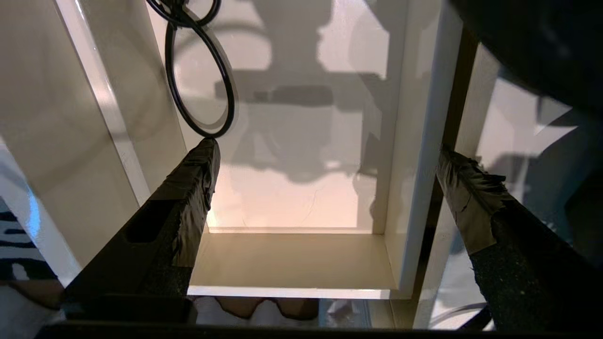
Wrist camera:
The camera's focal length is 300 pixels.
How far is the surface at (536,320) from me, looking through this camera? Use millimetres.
75
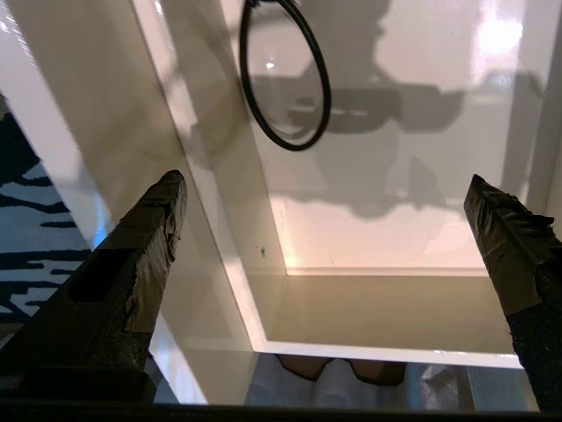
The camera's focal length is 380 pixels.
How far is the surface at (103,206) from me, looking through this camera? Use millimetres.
140
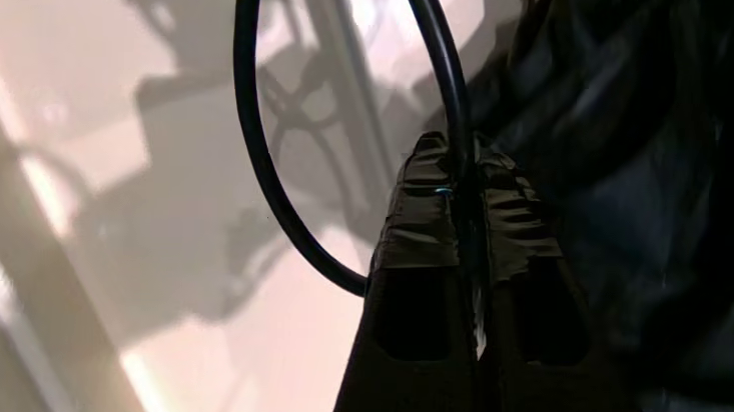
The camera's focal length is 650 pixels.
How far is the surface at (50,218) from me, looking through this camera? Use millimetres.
349
